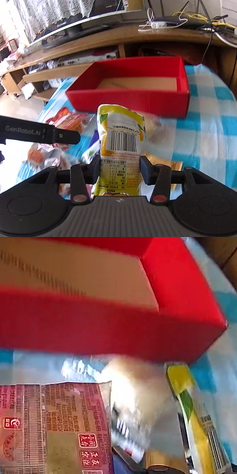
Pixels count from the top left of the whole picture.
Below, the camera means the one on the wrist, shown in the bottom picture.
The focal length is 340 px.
Report the point-to-point distance between the pink packet located at <48, 454> and the red box located at <52, 323>. [inches]
~6.0 inches
Judge whether the spot at pixel <39, 472> lies more than 11 inches away from the camera. (yes/no)
no
Ranking the red box located at <52, 323> and the pink packet located at <48, 454> by distance from the camera, which comes out farther?
The red box lies farther out.
